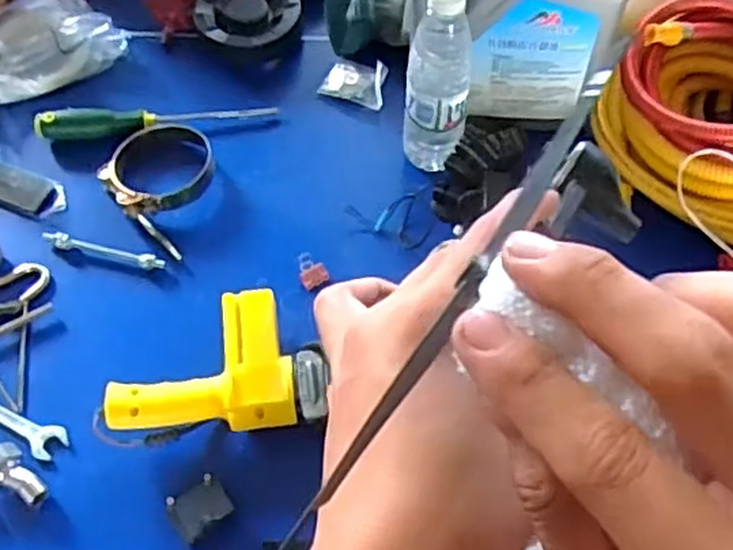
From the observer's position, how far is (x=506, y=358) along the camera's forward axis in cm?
16.9

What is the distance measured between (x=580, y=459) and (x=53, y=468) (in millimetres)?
621

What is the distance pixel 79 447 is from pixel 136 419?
78 mm

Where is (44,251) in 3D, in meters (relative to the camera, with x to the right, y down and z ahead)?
(-0.325, -0.024, 0.795)

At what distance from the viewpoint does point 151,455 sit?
0.670 m

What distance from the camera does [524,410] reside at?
16.4cm

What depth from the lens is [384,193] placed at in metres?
0.830

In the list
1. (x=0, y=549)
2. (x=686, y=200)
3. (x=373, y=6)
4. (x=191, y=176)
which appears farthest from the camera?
(x=373, y=6)

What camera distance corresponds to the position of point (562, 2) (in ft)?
2.309

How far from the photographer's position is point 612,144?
79.2cm

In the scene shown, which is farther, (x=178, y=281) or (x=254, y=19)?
(x=254, y=19)

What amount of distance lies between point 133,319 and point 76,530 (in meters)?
0.198

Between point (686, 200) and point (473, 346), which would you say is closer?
point (473, 346)

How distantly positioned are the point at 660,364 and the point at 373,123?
2.415 feet

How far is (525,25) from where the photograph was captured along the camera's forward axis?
0.732m

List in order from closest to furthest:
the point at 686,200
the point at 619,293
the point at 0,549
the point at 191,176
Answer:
the point at 619,293 < the point at 0,549 < the point at 686,200 < the point at 191,176

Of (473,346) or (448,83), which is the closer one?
(473,346)

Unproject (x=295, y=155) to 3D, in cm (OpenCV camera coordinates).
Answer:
(-7.7, -13.1, 84.8)

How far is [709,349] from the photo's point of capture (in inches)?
5.97

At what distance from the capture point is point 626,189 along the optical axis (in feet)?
2.541

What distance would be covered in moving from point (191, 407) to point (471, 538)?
469 mm

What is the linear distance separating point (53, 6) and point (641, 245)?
2.434 feet

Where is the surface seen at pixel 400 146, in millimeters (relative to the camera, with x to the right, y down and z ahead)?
(38, -142, 848)
